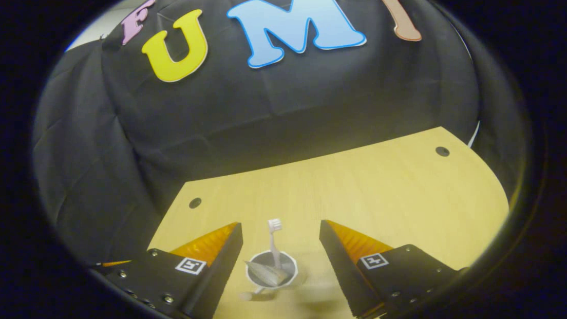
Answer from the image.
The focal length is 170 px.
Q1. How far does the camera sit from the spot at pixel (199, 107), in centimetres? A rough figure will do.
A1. 50 cm.

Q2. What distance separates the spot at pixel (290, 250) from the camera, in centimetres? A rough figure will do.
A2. 31 cm.

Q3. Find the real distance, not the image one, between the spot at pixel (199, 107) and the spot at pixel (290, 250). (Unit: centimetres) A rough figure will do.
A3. 57 cm.

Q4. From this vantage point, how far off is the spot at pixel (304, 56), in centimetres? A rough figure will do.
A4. 38 cm.

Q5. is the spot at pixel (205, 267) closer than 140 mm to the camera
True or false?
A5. True.

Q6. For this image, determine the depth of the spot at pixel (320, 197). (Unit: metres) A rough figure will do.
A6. 0.43 m.

